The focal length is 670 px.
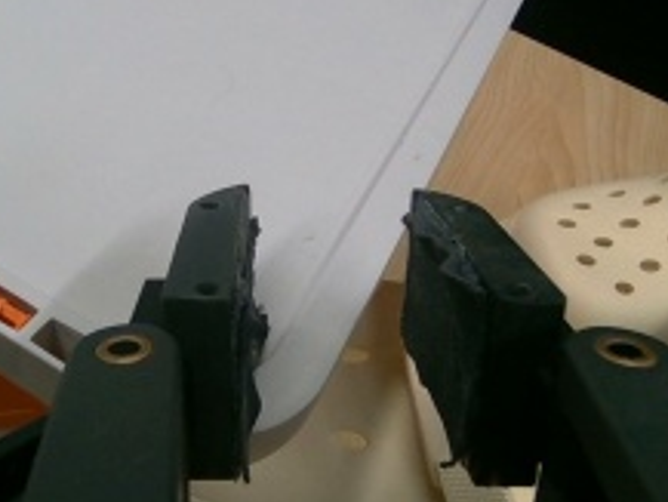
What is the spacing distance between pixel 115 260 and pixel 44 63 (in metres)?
0.06

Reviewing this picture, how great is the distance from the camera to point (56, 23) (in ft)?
0.47

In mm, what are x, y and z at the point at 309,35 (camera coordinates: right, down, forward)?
(-7, -54, 167)

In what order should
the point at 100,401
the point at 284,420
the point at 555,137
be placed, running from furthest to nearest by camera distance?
the point at 555,137 → the point at 284,420 → the point at 100,401

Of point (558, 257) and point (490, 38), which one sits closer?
point (490, 38)

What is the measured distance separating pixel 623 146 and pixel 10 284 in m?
0.48

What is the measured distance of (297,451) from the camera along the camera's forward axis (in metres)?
0.28

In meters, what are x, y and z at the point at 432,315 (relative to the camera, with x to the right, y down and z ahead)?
(0.013, 0.009, 0.094)

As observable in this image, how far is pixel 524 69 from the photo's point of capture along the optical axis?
522mm

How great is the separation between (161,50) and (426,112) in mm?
61

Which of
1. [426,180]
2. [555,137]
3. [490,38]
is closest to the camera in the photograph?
[426,180]

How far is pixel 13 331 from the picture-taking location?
8.3 centimetres

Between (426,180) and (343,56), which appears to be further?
(343,56)

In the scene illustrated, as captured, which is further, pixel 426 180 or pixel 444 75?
pixel 444 75

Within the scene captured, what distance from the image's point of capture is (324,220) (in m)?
0.12

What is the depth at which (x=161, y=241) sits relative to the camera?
0.10 metres

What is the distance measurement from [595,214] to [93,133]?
0.878 ft

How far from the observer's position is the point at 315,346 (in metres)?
0.09

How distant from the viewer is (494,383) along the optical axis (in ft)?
0.26

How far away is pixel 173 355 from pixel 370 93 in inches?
4.06

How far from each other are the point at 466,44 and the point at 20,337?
0.14 metres

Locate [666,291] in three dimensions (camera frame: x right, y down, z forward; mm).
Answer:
(141, 17, 302)

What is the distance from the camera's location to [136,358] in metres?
0.07
